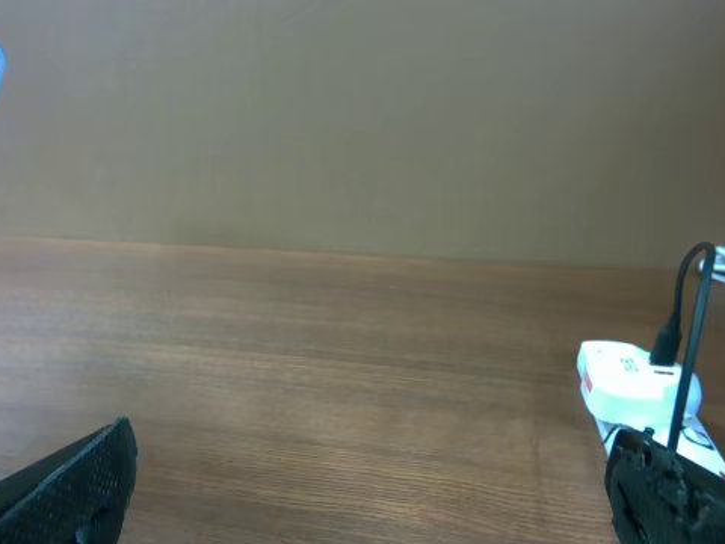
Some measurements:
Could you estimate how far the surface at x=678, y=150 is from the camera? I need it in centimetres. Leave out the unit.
53.8
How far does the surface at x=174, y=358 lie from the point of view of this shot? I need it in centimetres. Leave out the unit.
44.1
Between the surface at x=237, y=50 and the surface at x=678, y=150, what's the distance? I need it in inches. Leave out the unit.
20.2
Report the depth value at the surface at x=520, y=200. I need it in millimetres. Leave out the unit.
588
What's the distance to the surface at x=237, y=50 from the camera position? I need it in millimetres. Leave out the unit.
562
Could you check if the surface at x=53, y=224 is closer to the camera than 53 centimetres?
no
